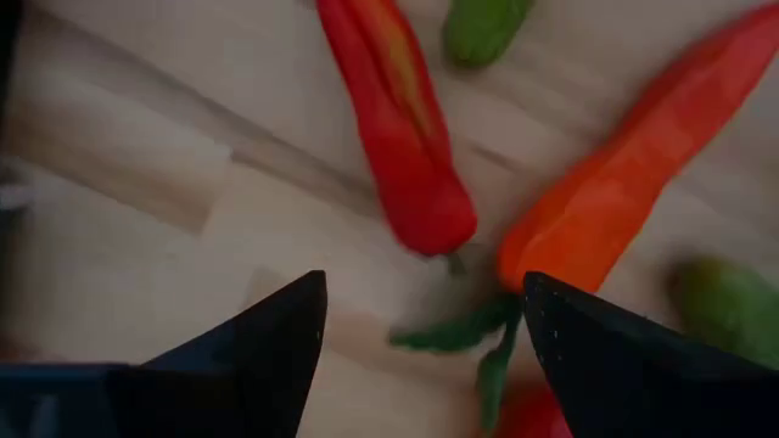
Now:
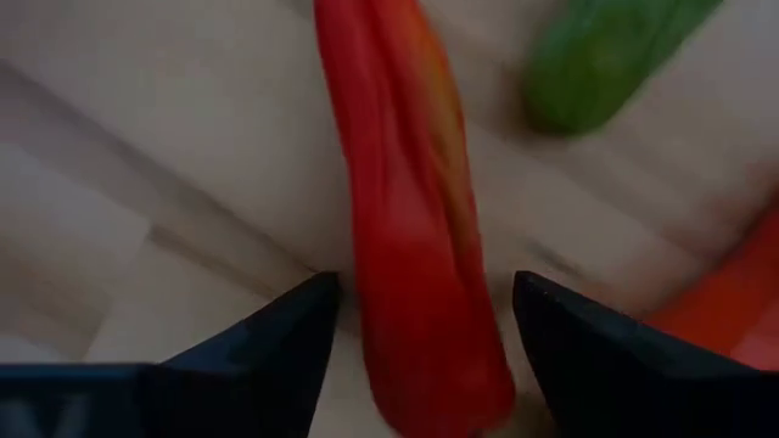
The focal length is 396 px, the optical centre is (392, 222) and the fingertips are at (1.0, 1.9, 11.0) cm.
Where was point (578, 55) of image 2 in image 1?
[465, 19]
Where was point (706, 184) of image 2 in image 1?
[588, 89]
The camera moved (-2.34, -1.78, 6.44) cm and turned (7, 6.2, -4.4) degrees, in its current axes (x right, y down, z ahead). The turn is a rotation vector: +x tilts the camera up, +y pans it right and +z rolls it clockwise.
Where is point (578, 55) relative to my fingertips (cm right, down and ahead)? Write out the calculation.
In image 1: (465, 19)
Lens distortion: small
Corrected for the turn = (465, 19) rotated by (-7, -6.2, 4.4) degrees = (431, 83)
Disparity in x = 431 - 578 = -147 px
Pixels from centre = 431 - 392 = 39 px
Depth = (focal length * move right - pixels from centre * move ahead) / disparity = (396 * (-2.34) - 39 * 6.44) / (-147) = (-926.64 - 251.16) / (-147) = -1177.8 / (-147) = 8.0 cm
Right of the camera = (x - centre x) * depth / focal length = (578 - 392) * 8.0 / 396 = 3.8 cm
Down from the camera = (y - centre y) * depth / focal length = (55 - 222) * 8.0 / 396 = -3.4 cm
Offset = (right, down, depth) - fingertips = (3.8, -3.4, 8.0) - (1.0, 1.9, 11.0) = (2.8, -5.3, -3.0) cm
Is that point where the fingertips would close? no
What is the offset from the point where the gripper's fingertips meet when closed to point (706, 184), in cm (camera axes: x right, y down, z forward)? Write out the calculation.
In image 1: (588, 89)
Lens distortion: small
Corrected for the turn = (588, 89) rotated by (-7, -6.2, 4.4) degrees = (539, 158)
Disparity in x = 539 - 706 = -167 px
Pixels from centre = 539 - 392 = 147 px
Depth = (focal length * move right - pixels from centre * move ahead) / disparity = (396 * (-2.34) - 147 * 6.44) / (-167) = (-926.64 - 946.68) / (-167) = -1873.32 / (-167) = 11.2 cm
Right of the camera = (x - centre x) * depth / focal length = (706 - 392) * 11.2 / 396 = 8.9 cm
Down from the camera = (y - centre y) * depth / focal length = (184 - 222) * 11.2 / 396 = -1.1 cm
Offset = (right, down, depth) - fingertips = (8.9, -1.1, 11.2) - (1.0, 1.9, 11.0) = (7.9, -3.0, 0.2) cm
Is that point where the fingertips would close? no
